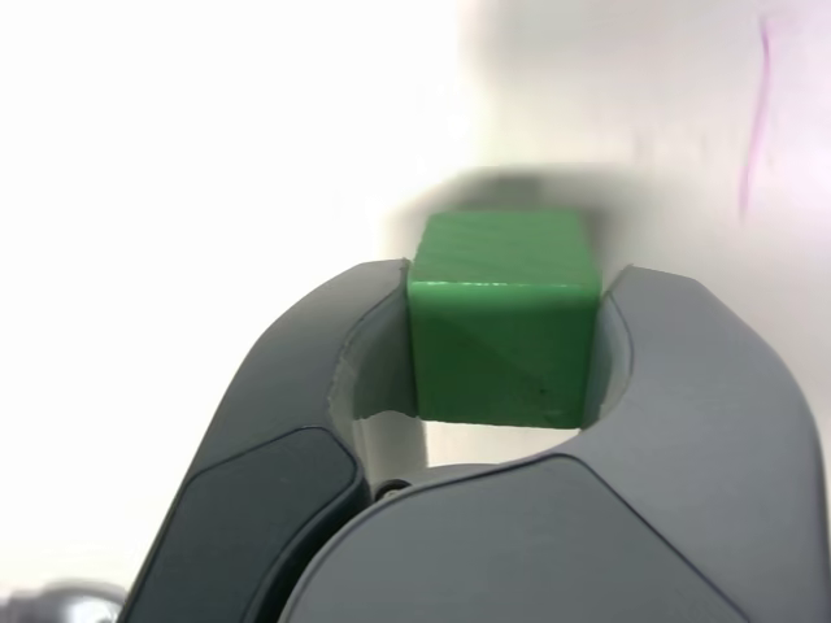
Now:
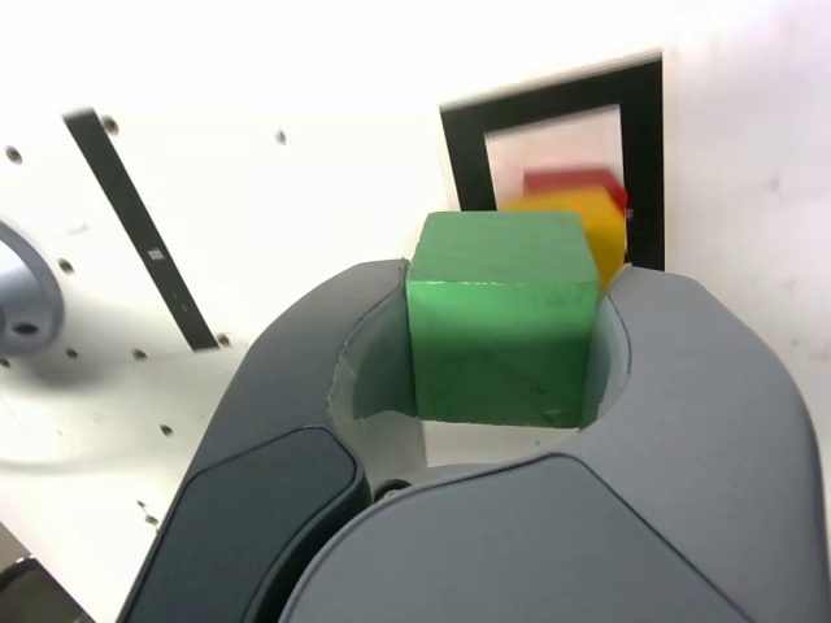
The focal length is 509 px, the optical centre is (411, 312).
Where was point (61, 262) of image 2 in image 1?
out of view
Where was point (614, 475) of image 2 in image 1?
on the gripper
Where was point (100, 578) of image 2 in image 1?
out of view
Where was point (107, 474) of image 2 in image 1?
out of view
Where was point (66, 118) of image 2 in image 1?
hidden
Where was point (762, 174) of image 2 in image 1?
out of view
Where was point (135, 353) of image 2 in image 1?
out of view
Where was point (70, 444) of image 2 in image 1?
out of view
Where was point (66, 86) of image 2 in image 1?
hidden
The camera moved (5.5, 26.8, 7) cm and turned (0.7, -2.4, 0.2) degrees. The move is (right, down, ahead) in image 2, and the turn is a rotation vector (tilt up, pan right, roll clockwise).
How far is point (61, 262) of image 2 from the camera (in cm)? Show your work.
Match in image 1: out of view, so can't triangulate
Depth by eye ≈ 30.7 cm
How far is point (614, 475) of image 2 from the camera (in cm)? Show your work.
Match in image 1: it moves with the camera, so can't triangulate
Depth by eye ≈ 6.0 cm
